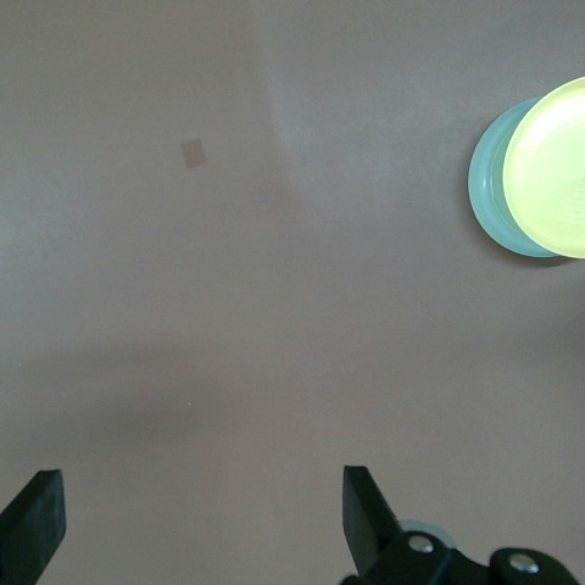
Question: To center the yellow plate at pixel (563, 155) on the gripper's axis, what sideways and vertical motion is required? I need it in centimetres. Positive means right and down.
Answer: 30.6, -16.7

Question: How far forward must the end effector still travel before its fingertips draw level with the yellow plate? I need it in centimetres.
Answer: 27.4

